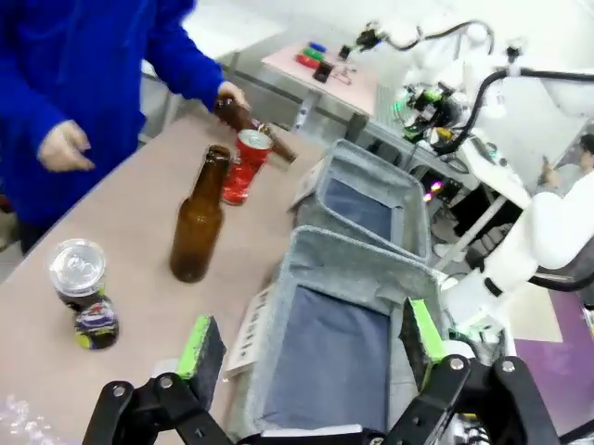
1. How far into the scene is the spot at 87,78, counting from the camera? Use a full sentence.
Looking through the camera, the spot at 87,78 is about 43.5 centimetres away.
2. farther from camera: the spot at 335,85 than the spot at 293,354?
Yes
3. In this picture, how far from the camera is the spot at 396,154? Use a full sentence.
The z-distance from the camera to the spot at 396,154 is 213.9 centimetres.
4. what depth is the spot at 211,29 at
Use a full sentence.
Seen from the camera, the spot at 211,29 lies at a depth of 146.1 centimetres.
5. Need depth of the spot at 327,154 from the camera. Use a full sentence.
In camera coordinates, the spot at 327,154 has a depth of 65.7 centimetres.
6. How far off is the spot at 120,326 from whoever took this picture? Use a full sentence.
From the viewpoint of this photo, the spot at 120,326 is 34.3 centimetres away.
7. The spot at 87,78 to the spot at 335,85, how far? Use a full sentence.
Measured in 3D, the distance from the spot at 87,78 to the spot at 335,85 is 141.8 centimetres.
